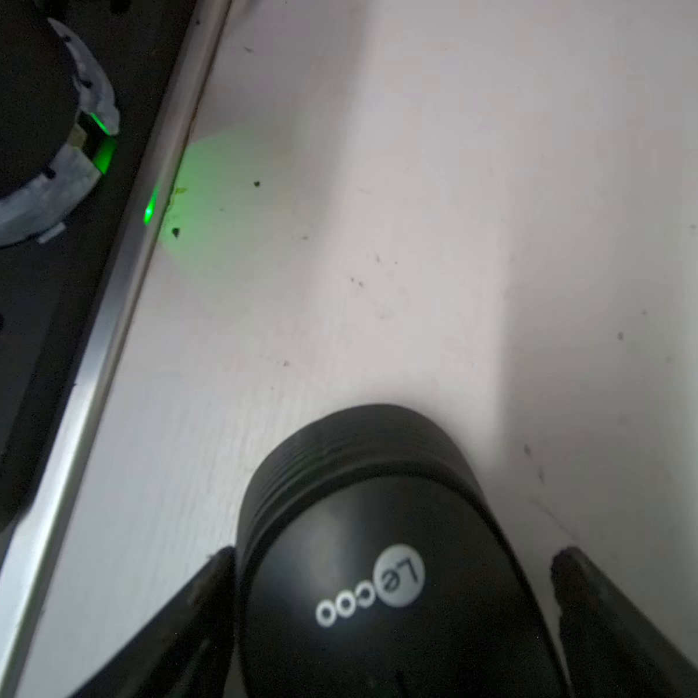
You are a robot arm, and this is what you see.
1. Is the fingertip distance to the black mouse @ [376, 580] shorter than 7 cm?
Yes.
